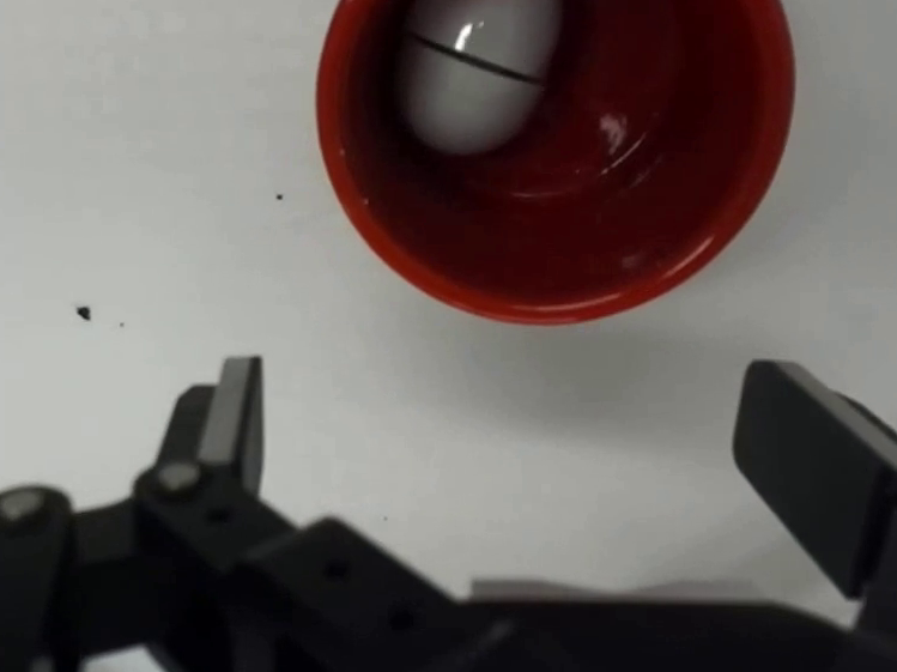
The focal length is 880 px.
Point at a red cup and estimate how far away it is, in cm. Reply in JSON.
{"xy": [546, 230], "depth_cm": 23.3}
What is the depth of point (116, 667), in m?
0.359
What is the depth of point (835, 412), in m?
0.136
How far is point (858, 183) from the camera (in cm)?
23.7
